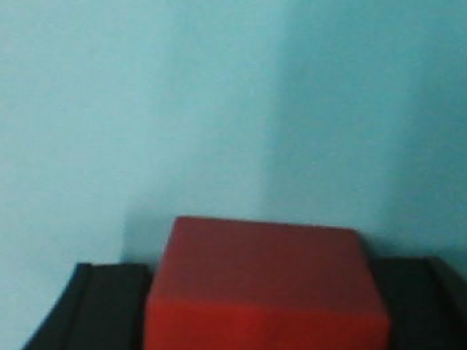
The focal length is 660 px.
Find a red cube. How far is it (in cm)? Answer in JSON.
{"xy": [269, 326], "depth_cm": 9.4}
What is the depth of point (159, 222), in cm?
13.0
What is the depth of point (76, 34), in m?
0.123
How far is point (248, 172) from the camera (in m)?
0.128
